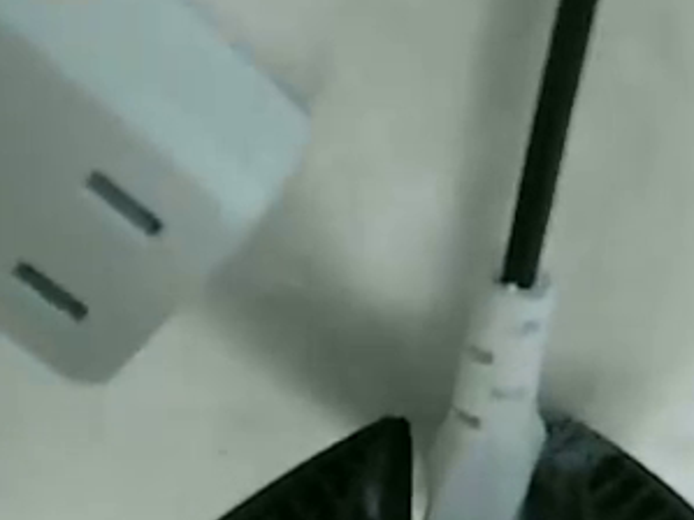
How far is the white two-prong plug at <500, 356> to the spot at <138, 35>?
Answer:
4.6cm
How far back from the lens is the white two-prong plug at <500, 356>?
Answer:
10.8cm
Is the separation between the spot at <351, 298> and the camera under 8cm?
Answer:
no
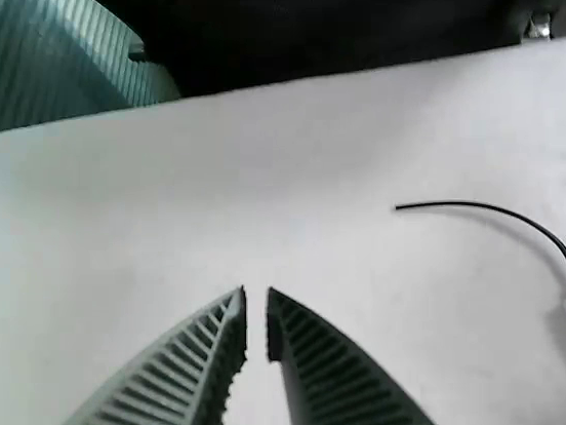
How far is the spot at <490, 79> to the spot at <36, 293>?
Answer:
37.2cm
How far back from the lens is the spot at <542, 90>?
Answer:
33.4cm
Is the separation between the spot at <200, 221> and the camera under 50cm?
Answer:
yes
